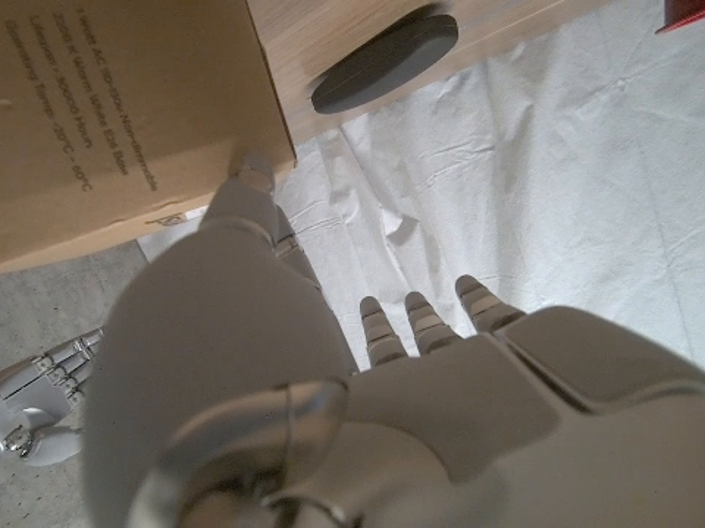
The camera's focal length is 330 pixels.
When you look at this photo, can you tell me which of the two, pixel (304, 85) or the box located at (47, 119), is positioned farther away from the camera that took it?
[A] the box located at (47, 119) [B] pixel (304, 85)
[B] pixel (304, 85)
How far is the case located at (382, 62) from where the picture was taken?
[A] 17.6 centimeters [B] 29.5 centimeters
[B] 29.5 centimeters
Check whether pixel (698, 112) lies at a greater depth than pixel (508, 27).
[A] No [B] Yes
[B] Yes
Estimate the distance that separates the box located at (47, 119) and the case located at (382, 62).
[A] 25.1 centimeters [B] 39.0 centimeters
[A] 25.1 centimeters
